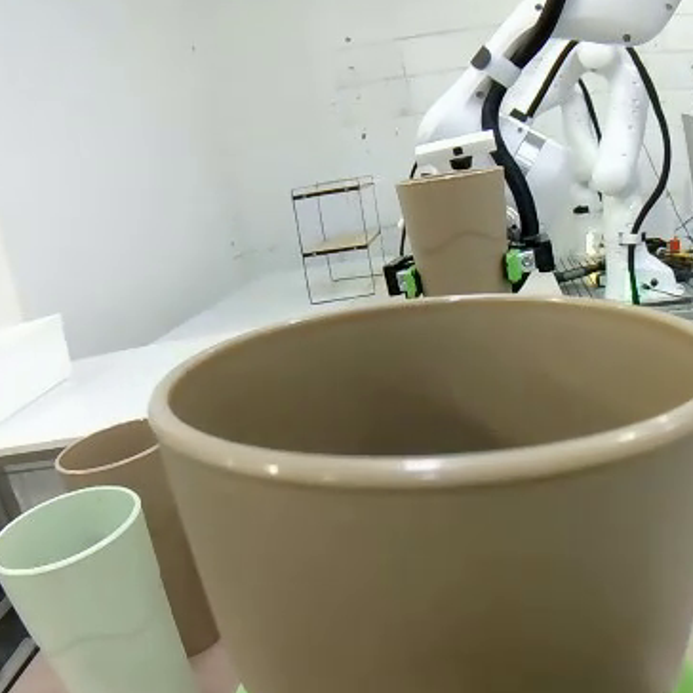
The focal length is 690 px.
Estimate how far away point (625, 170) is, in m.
1.660
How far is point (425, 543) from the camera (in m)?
0.068
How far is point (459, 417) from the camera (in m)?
0.136
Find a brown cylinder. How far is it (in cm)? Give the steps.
Location: (452, 212)
Edge pixels: (407, 236), (504, 229)
Size in pixels = √((504 - 407)² + (236 - 229)²) = 97 px
True size ≈ 7.4 cm
Distance from the camera = focal length · true size / size in pixels = 690 · 7.4 / 97 = 52.6 cm
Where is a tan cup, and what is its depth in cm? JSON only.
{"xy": [423, 488], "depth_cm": 6.5}
